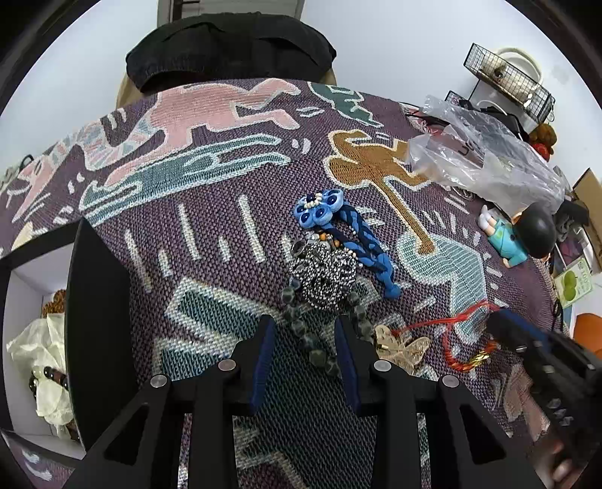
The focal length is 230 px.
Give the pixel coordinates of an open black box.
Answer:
(94, 320)

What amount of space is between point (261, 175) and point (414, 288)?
15.6 centimetres

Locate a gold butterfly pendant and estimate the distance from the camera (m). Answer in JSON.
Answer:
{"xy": [399, 344], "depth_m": 0.131}

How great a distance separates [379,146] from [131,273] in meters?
0.297

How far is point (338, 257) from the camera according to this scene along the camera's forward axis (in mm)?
148

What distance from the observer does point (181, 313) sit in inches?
4.76

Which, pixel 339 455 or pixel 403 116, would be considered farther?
pixel 403 116

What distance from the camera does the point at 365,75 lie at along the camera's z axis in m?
0.784

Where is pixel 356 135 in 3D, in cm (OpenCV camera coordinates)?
(6.9, -16.4, 26.4)

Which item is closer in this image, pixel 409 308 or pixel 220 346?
pixel 220 346

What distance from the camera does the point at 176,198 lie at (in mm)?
163

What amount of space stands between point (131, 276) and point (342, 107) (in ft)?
1.162

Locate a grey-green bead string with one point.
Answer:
[309,335]

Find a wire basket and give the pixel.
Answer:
(508,81)

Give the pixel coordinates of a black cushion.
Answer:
[230,49]

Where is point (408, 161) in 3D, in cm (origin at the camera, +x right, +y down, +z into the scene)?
(13.2, -12.5, 24.7)

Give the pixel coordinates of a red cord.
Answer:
(458,318)

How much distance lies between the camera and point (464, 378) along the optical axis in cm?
12.7

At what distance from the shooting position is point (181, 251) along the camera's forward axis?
14.1 centimetres

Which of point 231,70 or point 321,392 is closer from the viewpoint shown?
point 321,392

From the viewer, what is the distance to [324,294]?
136 millimetres

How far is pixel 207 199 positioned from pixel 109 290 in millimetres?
105

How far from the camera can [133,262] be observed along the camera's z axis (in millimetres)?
129
